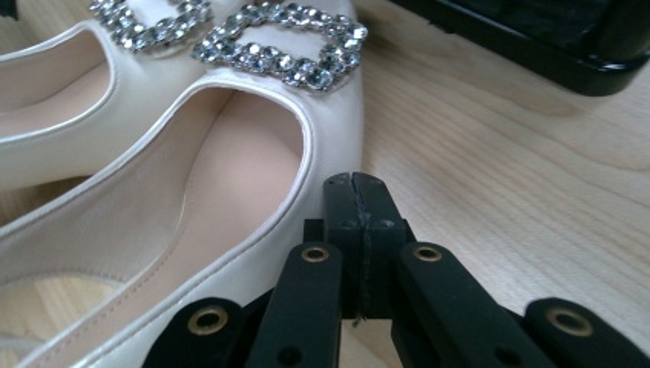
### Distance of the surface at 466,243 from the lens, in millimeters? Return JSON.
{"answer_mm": 116}

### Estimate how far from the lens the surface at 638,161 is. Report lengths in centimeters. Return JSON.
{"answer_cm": 11.1}

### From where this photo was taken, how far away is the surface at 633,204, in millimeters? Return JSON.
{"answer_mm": 107}

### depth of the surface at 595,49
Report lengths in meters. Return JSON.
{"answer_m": 0.114}

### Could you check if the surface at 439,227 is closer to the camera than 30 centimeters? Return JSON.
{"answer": true}

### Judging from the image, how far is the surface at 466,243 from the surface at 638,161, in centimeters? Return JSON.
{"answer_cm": 6.3}

